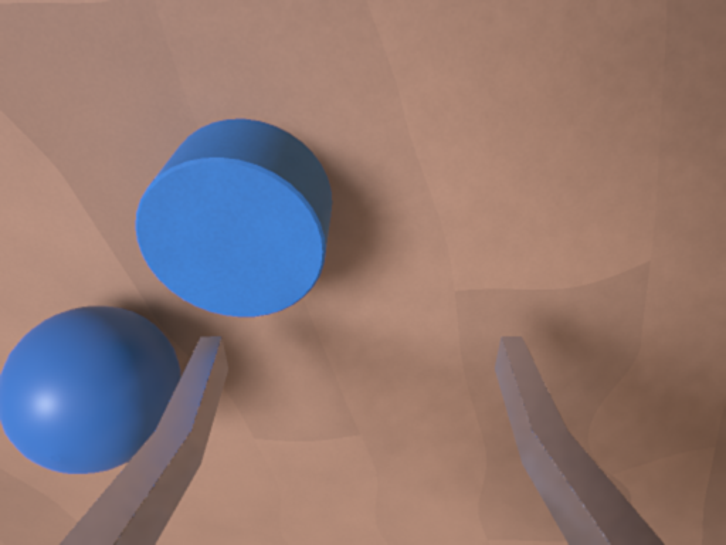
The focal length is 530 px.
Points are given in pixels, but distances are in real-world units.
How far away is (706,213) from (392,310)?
0.252 ft

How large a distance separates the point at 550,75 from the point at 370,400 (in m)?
0.10

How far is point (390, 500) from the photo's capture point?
19.2 cm

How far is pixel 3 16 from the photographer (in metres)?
0.10

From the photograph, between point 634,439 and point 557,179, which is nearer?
point 557,179

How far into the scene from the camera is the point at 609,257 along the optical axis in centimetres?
12.8

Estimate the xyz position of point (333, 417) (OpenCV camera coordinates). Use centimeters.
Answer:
(-0.9, 4.6, 16.5)

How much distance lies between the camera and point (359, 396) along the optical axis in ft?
0.52

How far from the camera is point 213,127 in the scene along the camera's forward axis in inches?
4.19

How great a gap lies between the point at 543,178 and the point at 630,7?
0.115 feet

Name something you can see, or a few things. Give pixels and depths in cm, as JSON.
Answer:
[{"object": "ball", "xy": [87, 389], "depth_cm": 11.1}, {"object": "cylinder", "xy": [237, 219], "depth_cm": 9.9}]

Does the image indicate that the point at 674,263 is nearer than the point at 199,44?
No

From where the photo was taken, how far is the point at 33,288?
0.14m

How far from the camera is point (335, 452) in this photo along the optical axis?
175 millimetres

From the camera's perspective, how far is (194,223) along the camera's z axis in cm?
10.0

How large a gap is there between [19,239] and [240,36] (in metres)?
0.08

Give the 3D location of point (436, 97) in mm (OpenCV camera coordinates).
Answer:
(15, -35, 106)

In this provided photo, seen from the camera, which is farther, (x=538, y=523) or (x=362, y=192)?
(x=538, y=523)
